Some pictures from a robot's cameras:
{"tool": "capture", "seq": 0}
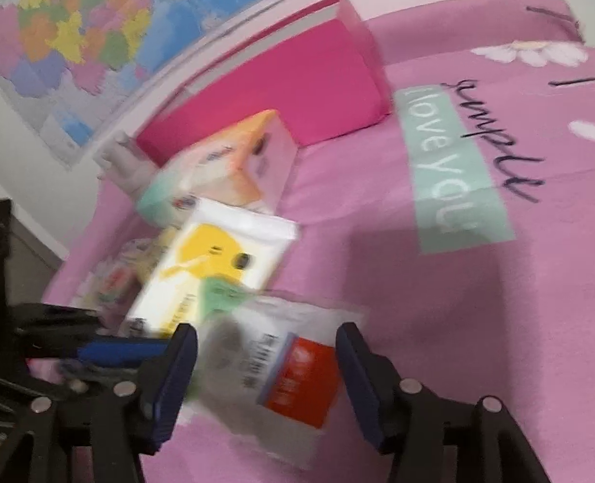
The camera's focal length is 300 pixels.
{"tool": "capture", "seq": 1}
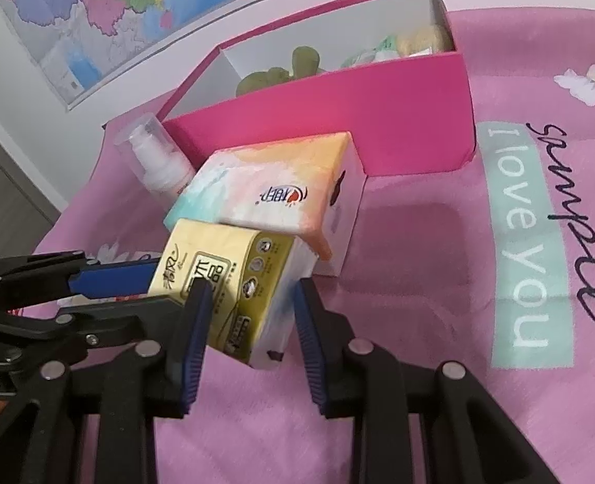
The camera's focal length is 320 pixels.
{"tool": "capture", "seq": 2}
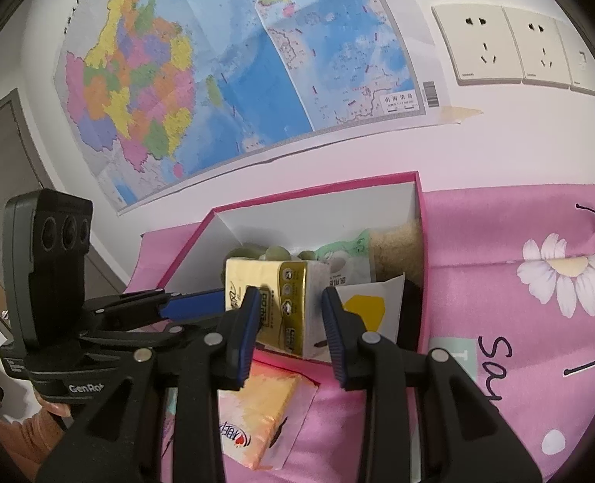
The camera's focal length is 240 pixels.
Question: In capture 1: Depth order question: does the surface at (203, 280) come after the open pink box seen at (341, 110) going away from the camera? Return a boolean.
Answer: False

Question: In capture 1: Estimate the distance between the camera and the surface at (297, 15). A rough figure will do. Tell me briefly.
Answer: Roughly 291 mm.

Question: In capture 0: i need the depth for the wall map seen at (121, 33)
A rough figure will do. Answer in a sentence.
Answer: It's 371 mm away.

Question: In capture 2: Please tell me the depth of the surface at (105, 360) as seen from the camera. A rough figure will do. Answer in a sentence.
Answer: The camera is 67 mm from the surface at (105, 360).

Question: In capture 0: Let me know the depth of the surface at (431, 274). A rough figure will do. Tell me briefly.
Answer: Approximately 124 mm.

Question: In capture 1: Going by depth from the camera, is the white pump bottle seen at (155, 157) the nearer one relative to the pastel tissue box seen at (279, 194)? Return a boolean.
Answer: False

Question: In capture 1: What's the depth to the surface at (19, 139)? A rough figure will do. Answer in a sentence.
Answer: I'd say 941 mm.

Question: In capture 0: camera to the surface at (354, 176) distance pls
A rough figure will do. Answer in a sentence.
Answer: That's 200 mm.

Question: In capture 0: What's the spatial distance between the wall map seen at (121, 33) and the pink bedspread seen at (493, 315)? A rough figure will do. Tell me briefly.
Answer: ~626 mm

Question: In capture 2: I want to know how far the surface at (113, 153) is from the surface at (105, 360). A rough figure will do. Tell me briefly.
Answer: Around 603 mm, point to point.

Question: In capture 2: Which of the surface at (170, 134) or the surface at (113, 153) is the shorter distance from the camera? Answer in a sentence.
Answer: The surface at (170, 134) is the nearer one.

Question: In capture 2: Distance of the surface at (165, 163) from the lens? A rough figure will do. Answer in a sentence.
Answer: The surface at (165, 163) sits about 390 mm away.

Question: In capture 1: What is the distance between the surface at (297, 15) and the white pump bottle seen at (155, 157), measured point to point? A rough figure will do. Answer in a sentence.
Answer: It comes to 228 mm.

